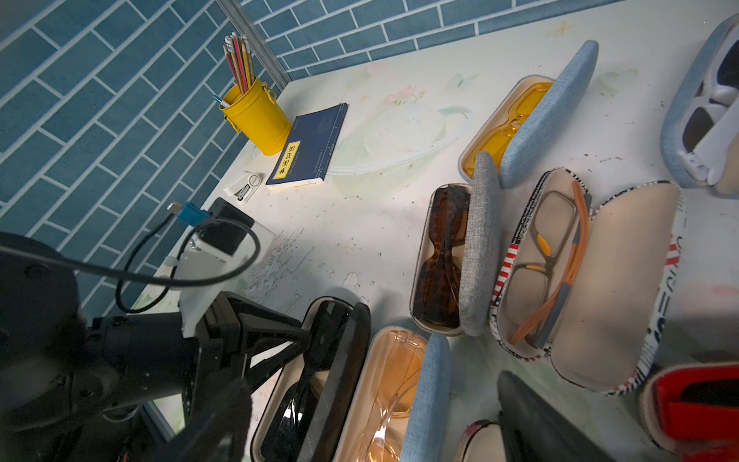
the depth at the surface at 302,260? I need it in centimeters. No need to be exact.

39 centimeters

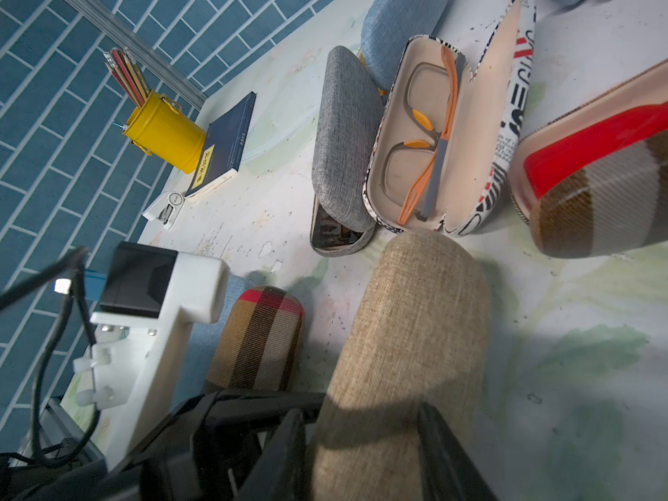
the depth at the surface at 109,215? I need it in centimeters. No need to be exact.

70 centimeters

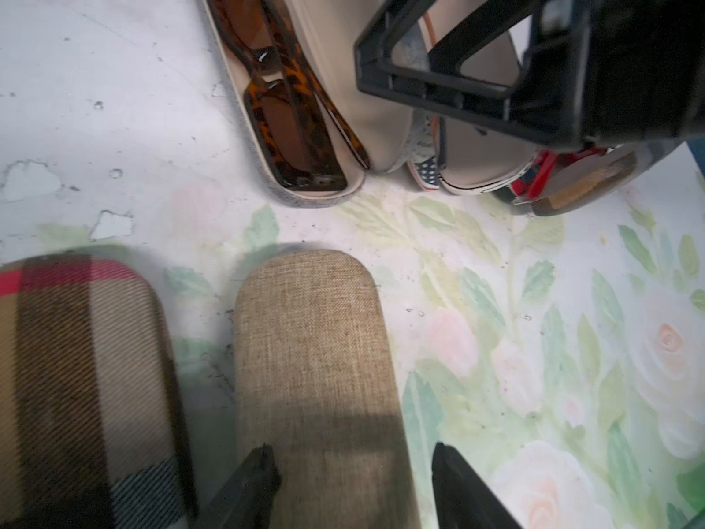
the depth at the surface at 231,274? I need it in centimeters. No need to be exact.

14 centimeters

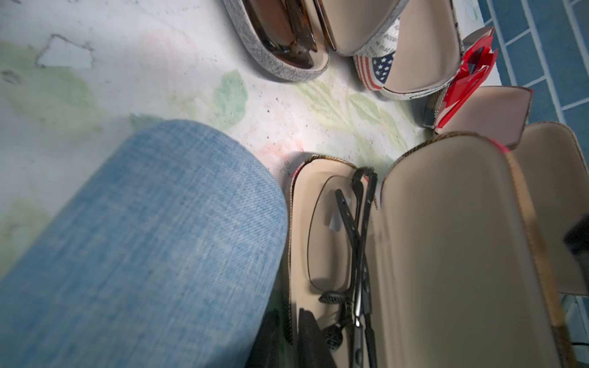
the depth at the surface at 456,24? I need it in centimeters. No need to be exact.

15 centimeters

